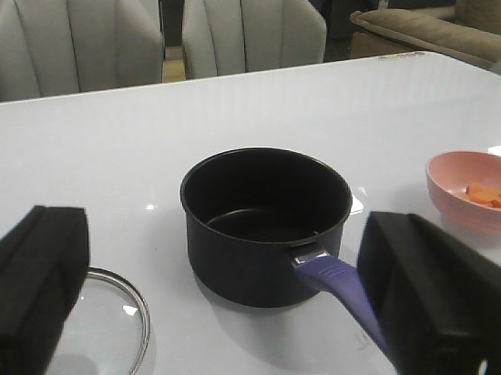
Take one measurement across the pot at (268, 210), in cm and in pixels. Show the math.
True size ≈ 14.2 cm
Edge pixels: (196, 275), (340, 242)
Apparent size = √((340 - 196)² + (275 - 242)²) = 148 px
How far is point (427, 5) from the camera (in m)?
2.088
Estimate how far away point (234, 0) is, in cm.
145.0
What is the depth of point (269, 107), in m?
0.848
